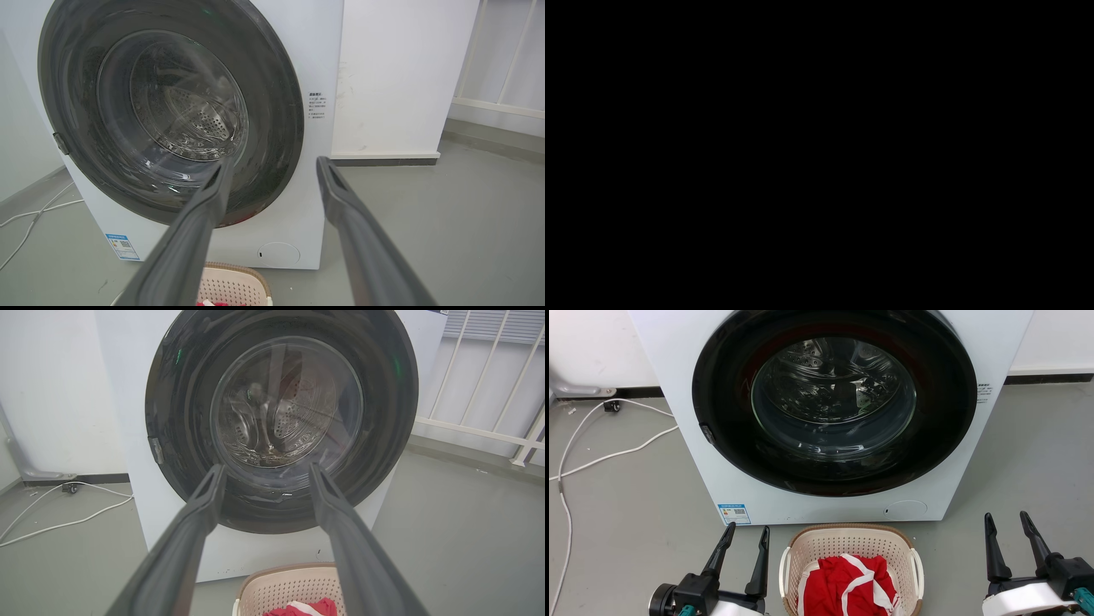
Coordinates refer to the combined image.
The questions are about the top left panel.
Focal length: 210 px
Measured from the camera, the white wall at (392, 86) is eighty-two centimetres away.
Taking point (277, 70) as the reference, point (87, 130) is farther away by eleven centimetres.
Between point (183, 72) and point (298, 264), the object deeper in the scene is point (298, 264).
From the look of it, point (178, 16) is thirty centimetres from the camera.
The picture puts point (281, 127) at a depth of thirty-four centimetres.
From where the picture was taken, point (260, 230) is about fifty-two centimetres away.
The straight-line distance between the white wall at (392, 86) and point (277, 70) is seventy-one centimetres.
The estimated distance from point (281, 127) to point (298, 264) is forty-one centimetres.
